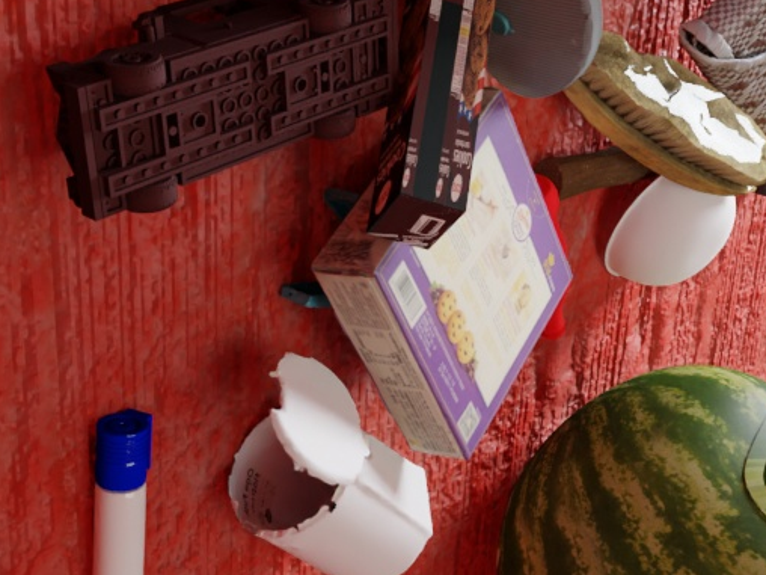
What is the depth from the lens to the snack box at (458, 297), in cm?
74.6
